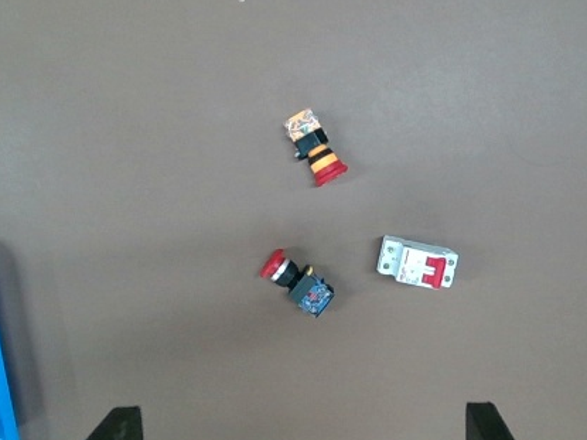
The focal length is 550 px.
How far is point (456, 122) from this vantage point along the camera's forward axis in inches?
22.69

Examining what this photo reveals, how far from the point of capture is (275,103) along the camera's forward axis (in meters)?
0.592

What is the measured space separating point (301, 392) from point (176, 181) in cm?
27.7

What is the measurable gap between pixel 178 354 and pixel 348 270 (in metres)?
0.216

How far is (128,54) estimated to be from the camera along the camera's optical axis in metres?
0.601

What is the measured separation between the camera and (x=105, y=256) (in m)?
0.630

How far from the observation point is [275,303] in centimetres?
61.9

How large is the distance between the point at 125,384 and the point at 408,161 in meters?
0.409

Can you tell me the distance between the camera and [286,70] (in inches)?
23.11

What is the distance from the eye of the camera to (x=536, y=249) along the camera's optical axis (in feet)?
1.918

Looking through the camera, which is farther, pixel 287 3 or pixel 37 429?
pixel 37 429

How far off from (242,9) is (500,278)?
40.4 centimetres

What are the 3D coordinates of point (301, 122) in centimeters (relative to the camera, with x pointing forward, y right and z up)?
(56.7, 1.0, 10.1)

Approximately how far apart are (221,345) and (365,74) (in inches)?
13.46

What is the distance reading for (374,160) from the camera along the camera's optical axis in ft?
1.934

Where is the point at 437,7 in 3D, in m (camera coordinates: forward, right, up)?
(0.564, 0.153, 0.225)

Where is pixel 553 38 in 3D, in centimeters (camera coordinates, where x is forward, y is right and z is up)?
(55.7, 27.7, 19.3)

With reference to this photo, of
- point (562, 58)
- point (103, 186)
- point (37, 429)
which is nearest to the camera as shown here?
point (562, 58)

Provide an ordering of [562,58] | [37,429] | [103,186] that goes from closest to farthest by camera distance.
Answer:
[562,58] → [103,186] → [37,429]

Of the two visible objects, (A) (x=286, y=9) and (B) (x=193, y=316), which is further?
(B) (x=193, y=316)

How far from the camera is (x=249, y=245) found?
61.4 cm

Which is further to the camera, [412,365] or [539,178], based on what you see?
[412,365]

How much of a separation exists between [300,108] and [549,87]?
269 millimetres
